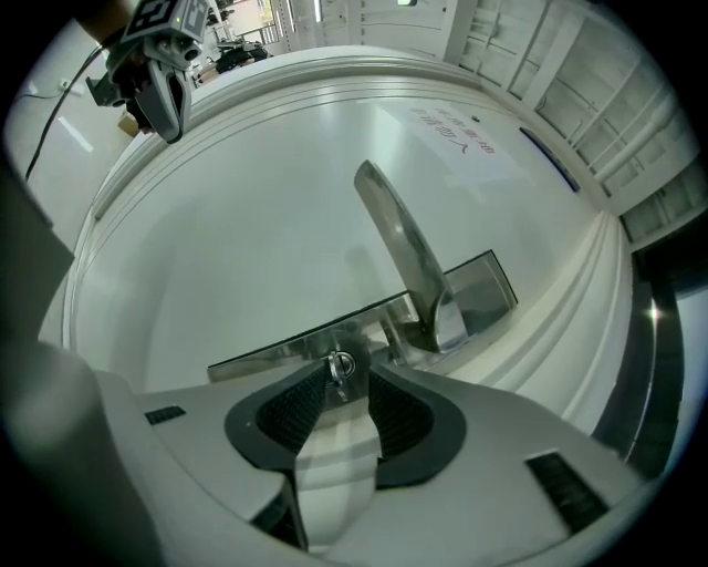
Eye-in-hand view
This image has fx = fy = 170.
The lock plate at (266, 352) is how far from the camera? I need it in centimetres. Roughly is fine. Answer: About 13 cm.
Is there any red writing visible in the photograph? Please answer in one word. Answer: Yes
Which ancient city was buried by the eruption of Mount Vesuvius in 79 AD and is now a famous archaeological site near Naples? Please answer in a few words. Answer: The city of Pompeii
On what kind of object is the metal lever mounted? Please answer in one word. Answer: Door
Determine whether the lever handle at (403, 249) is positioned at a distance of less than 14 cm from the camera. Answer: Yes.
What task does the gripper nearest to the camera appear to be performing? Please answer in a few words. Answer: Operating a door lock
